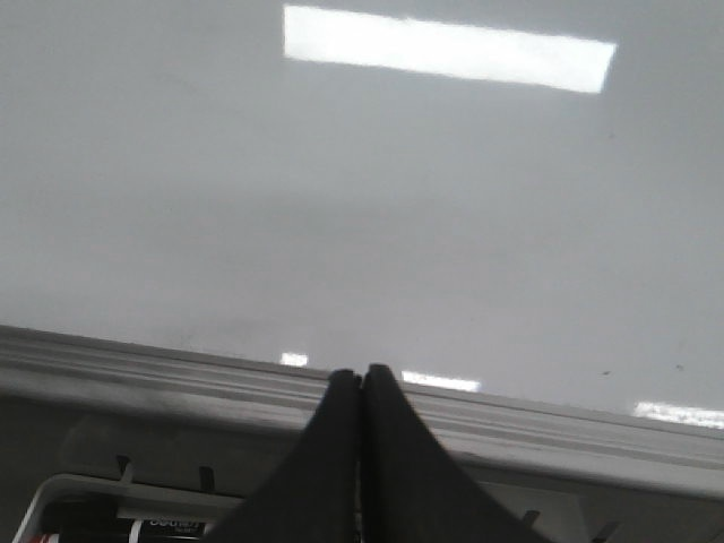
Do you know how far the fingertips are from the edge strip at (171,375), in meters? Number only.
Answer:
0.075
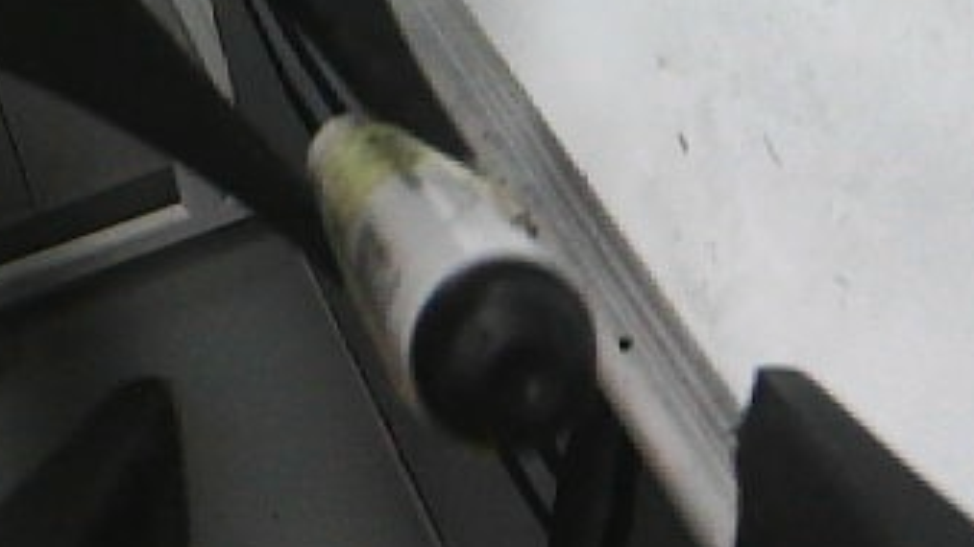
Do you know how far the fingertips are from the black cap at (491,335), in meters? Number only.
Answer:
0.012
